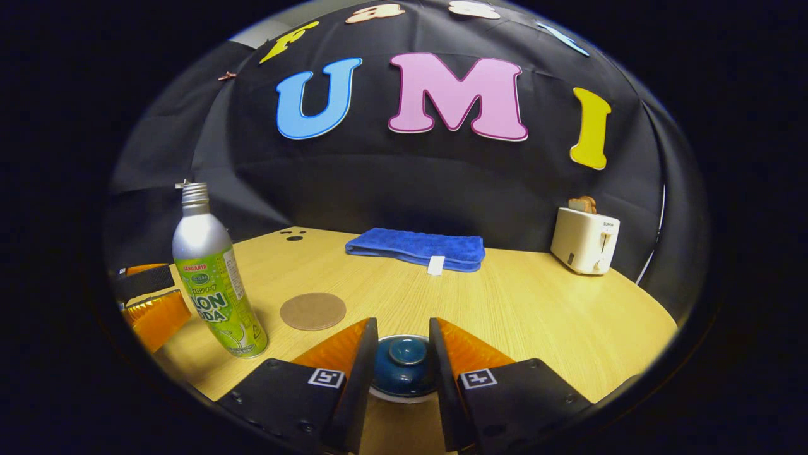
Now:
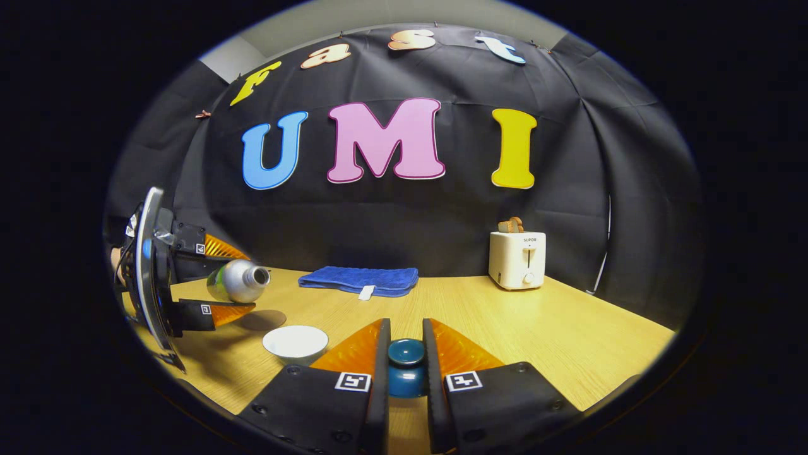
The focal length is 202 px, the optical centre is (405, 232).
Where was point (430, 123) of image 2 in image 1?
[512, 85]
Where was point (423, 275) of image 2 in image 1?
[487, 246]
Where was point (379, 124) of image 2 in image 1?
[454, 76]
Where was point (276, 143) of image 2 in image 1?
[321, 89]
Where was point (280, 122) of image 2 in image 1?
[326, 69]
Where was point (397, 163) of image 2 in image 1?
[475, 118]
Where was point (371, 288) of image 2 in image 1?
[441, 259]
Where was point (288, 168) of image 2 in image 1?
[336, 114]
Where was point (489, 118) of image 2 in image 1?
[570, 94]
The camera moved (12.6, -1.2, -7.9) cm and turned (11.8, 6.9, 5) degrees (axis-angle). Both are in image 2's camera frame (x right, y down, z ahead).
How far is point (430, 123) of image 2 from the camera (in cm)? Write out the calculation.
In image 1: (512, 85)
Lens distortion: too large to triangulate
Estimated depth ≈ 55.2 cm
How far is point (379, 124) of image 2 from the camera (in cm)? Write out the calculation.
In image 1: (454, 76)
Lens distortion: too large to triangulate
Estimated depth ≈ 56.8 cm
